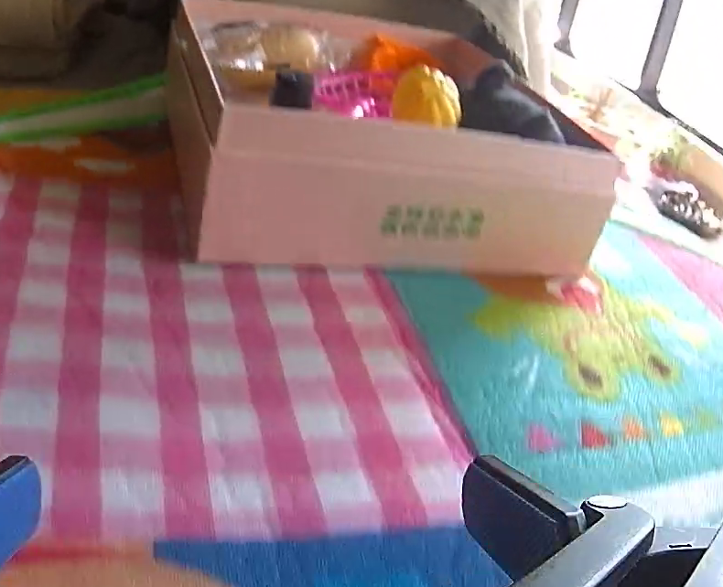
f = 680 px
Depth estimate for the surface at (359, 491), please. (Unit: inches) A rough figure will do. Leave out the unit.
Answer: 8
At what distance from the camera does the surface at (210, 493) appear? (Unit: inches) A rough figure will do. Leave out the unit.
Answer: 7
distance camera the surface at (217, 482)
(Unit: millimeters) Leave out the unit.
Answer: 185
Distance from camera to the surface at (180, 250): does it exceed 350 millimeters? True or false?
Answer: False.
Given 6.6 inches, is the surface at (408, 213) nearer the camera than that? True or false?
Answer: False.
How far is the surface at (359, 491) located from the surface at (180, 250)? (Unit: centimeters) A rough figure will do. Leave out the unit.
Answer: 13
